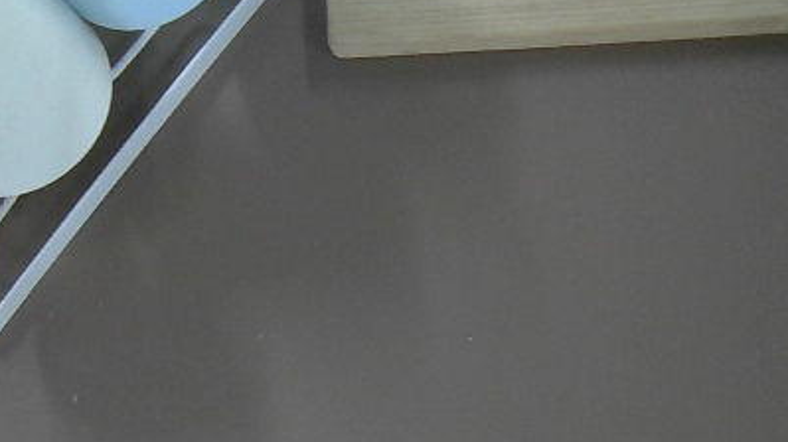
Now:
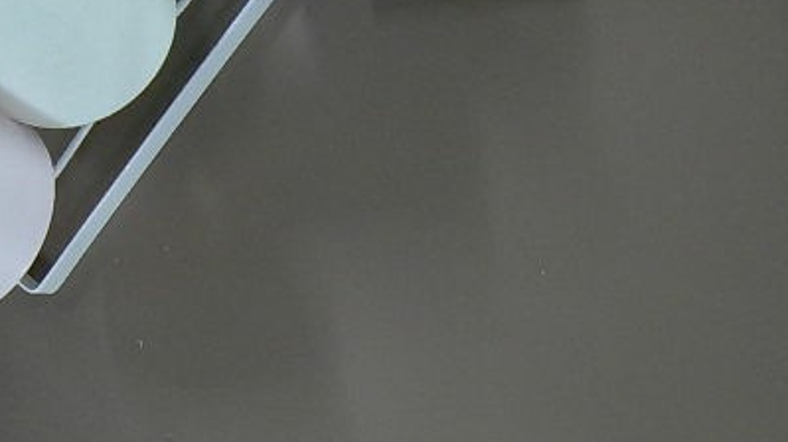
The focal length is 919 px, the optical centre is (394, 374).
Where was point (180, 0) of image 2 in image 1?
[116, 65]
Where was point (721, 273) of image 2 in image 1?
[638, 339]
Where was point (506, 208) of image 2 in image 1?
[435, 273]
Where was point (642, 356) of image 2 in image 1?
[563, 417]
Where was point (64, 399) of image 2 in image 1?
out of view
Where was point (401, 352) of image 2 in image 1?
[333, 410]
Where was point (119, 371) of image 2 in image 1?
[53, 426]
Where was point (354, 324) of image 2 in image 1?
[287, 383]
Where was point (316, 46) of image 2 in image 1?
[253, 112]
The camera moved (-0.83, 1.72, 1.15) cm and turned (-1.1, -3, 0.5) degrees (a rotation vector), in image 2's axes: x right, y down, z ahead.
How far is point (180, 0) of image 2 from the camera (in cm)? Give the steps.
In image 1: (116, 65)
Lens distortion: small
Corrected for the turn = (116, 65) rotated by (1.1, 3, -0.5) degrees = (163, 52)
Disparity in y = 52 - 0 = 52 px
Pixels from centre = 52 - 374 = -322 px
Depth = (focal length * move down - pixels from centre * move ahead) / disparity = (919 * 1.72 - (-322) * 1.15) / 52 = (1580.68 - (-370.3)) / 52 = 1950.98 / 52 = 37.5 cm
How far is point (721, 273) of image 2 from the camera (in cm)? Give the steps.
In image 1: (638, 339)
Lens distortion: small
Corrected for the turn = (638, 339) rotated by (1.1, 3, -0.5) degrees = (690, 318)
Disparity in y = 318 - 273 = 45 px
Pixels from centre = 318 - 374 = -56 px
Depth = (focal length * move down - pixels from centre * move ahead) / disparity = (919 * 1.72 - (-56) * 1.15) / 45 = (1580.68 - (-64.4)) / 45 = 1645.08 / 45 = 36.6 cm
